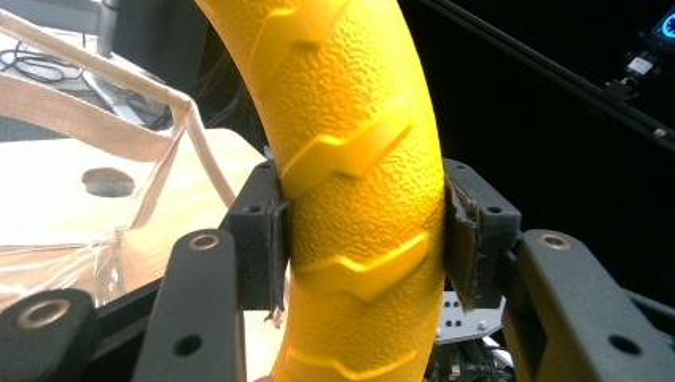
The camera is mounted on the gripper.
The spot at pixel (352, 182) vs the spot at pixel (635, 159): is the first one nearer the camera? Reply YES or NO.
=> YES
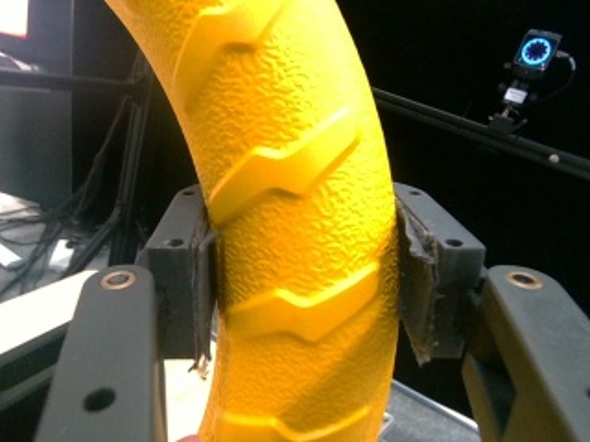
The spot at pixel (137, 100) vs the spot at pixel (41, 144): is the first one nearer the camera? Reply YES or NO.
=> YES
